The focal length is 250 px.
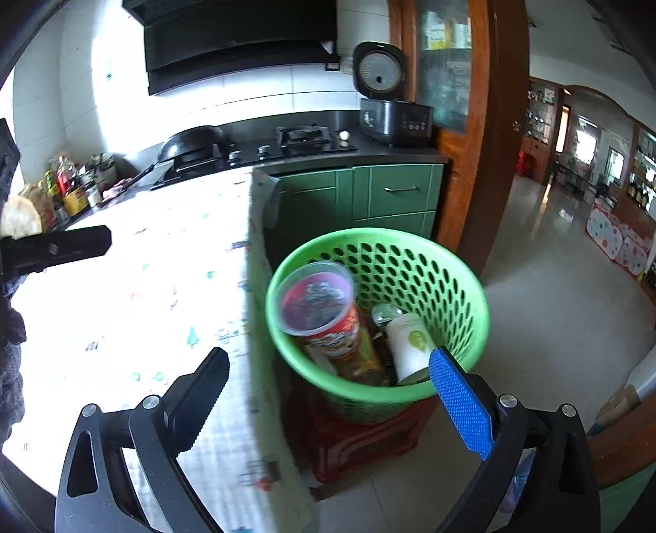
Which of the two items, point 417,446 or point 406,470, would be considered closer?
point 406,470

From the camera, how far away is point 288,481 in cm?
14.7

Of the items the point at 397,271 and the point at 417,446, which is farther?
the point at 417,446

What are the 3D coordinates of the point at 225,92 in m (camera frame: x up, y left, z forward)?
(0.872, 0.473, 0.864)

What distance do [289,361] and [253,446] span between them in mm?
90

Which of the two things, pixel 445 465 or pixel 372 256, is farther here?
pixel 445 465

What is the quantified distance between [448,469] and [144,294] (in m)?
1.050

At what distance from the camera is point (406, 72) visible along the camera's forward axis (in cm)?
86.4

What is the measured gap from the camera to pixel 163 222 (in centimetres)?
42.5

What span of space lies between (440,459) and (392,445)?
0.319 m

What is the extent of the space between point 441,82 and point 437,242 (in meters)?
0.761

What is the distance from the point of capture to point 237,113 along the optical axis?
956 mm

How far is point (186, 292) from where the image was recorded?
0.271m

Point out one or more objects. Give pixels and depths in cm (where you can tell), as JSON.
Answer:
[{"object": "rice cooker", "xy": [393, 115], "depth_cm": 77.4}, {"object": "tiled floor", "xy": [553, 308]}, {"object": "red stool", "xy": [361, 439], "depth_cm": 41.5}, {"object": "clear lid", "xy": [320, 299]}, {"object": "green perforated basket", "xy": [414, 267], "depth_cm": 38.4}, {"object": "wok", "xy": [192, 143], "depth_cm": 75.3}]

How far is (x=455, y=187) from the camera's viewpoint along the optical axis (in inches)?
34.64

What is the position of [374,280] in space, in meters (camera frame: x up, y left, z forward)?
(-0.001, -0.080, 0.429)

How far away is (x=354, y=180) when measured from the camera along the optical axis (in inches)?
31.83

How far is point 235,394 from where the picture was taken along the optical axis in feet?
0.591
